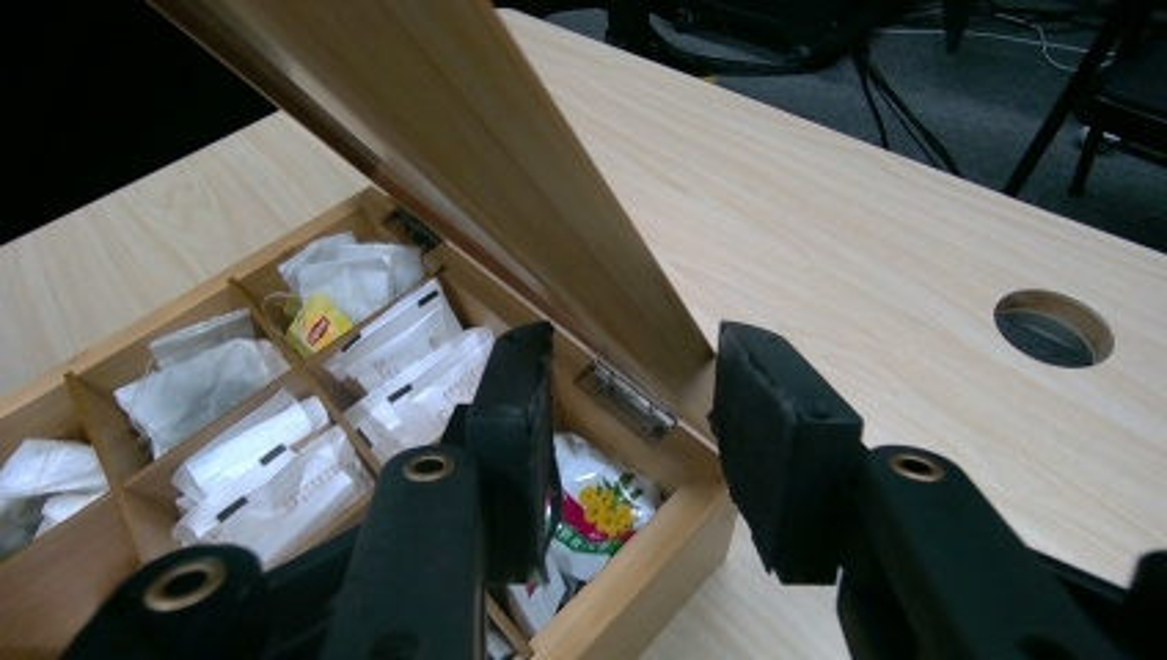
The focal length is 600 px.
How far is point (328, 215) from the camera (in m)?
0.29
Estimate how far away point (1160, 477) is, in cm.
24.2
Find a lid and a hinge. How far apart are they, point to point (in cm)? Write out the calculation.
Lid: pixel (403, 75), depth ≈ 4.9 cm
Hinge: pixel (628, 402), depth ≈ 20.5 cm
Difference in the image plane ≈ 5.5 cm
Depth difference = 20.5 − 4.9 = 15.6 cm
Distance = √(difference in the image plane² + depth difference²) = √(5.5² + 15.6²) = 16.5 cm
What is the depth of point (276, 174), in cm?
45.1
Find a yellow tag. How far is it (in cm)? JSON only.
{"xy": [323, 323], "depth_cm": 25.9}
